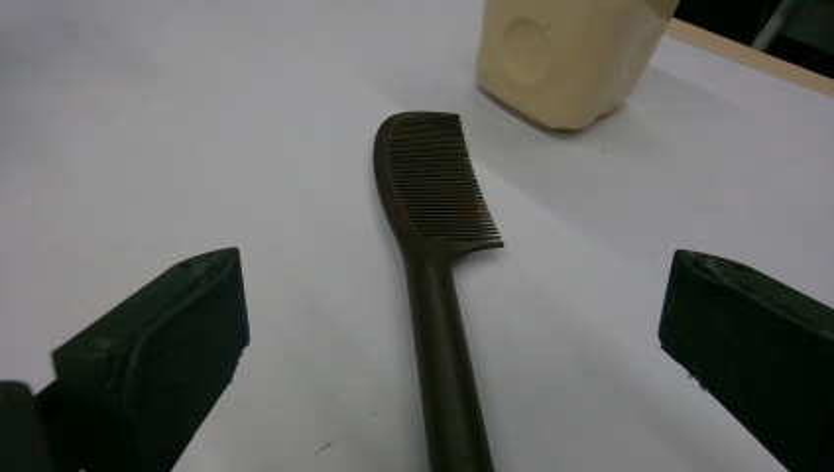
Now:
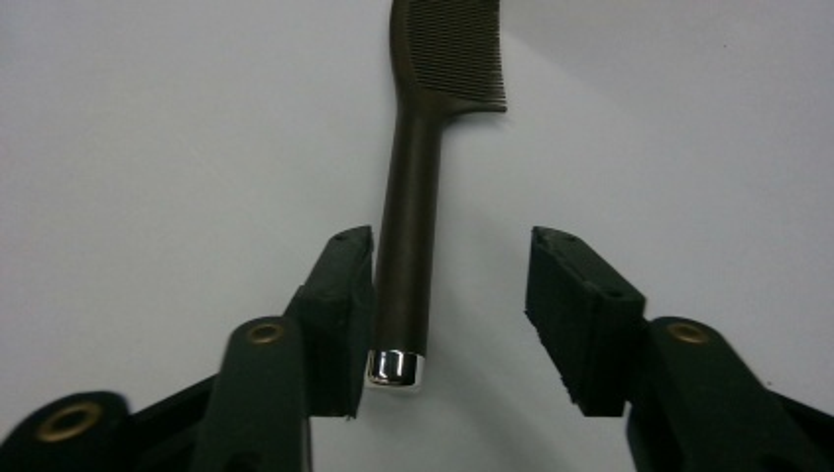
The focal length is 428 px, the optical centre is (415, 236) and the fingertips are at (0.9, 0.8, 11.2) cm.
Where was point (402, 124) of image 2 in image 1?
[413, 276]
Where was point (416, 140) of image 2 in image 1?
[434, 288]
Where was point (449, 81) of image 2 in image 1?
[444, 225]
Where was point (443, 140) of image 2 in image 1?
[455, 280]
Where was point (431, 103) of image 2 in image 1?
[436, 248]
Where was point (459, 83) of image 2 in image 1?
[454, 226]
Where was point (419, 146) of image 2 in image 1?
[439, 293]
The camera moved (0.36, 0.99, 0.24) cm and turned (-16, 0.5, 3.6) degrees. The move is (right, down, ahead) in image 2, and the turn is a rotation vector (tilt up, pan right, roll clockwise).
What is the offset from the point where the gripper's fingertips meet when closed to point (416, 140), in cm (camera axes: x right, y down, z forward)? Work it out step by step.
Match in image 1: (434, 288)
Lens distortion: small
With the camera's turn undone = (434, 288) rotated by (16, -0.5, -3.6) degrees = (430, 167)
Disparity in y = 167 - 140 = 27 px
Pixels from centre = 167 - 236 = -69 px
Depth = (focal length × move down - pixels from centre × move ahead) / disparity = (428 × 0.99 - (-69) × 0.24) / 27 = (423.72 - (-16.56)) / 27 = 440.28 / 27 = 16.3 cm
Right of the camera = (x - centre x) × depth / focal length = (416 - 415) × 16.3 / 428 = 0.0 cm
Down from the camera = (y - centre y) × depth / focal length = (140 - 236) × 16.3 / 428 = -3.7 cm
Offset = (right, down, depth) - fingertips = (0.0, -3.7, 16.3) - (0.9, 0.8, 11.2) = (-0.9, -4.5, 5.1) cm
Between the fingers? no
